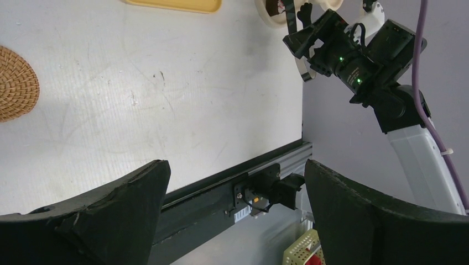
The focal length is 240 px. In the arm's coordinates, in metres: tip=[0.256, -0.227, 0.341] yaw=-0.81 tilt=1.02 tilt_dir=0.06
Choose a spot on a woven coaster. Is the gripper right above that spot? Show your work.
Woven coaster: at (18, 78)
Going straight down, the gripper lands at: (86, 122)
Offset right in the image ~ -0.072 m
Offset up in the image ~ 0.063 m
Image right, in the arm's axes = (cos(yaw), sin(yaw)) = (cos(-0.81), sin(-0.81)) = (0.689, -0.724)
Image up, in the arm's axes = (-sin(yaw), cos(yaw)) = (0.724, 0.689)
Move = offset right * image right + offset up * image up = -0.072 * (0.689, -0.724) + 0.063 * (0.724, 0.689) = (-0.004, 0.096) m
Target = tip + move = (0.256, -0.227) + (-0.004, 0.096) = (0.252, -0.131) m
Distance to move = sqrt((-0.004)**2 + 0.096**2) = 0.096 m
Lined up (within 0.02 m)? 0.096 >= 0.02, so no
